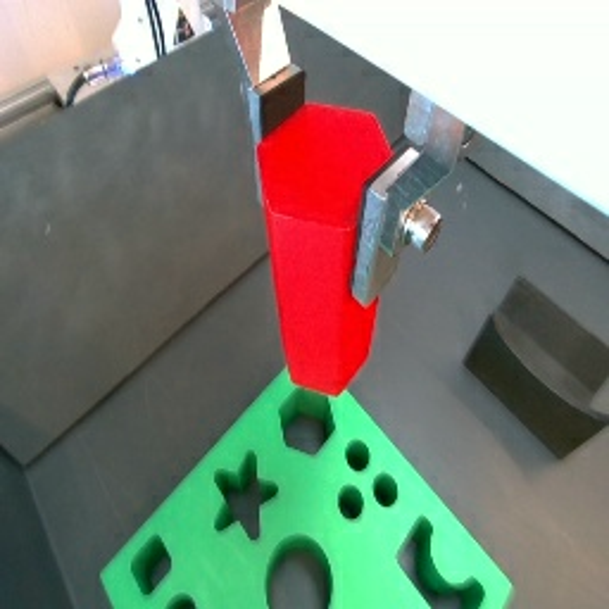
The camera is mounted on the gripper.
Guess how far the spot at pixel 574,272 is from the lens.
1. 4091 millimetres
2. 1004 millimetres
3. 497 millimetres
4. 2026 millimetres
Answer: 3. 497 millimetres
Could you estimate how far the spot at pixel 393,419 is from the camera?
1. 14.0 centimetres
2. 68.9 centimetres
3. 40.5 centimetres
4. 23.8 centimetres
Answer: 3. 40.5 centimetres
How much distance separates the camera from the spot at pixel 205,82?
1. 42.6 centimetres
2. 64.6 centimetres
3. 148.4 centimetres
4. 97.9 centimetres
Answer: 1. 42.6 centimetres
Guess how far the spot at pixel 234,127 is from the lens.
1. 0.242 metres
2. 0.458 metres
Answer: 2. 0.458 metres
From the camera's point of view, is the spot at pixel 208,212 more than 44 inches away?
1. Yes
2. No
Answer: 2. No
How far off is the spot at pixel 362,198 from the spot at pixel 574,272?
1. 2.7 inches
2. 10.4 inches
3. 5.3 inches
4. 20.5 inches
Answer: 4. 20.5 inches
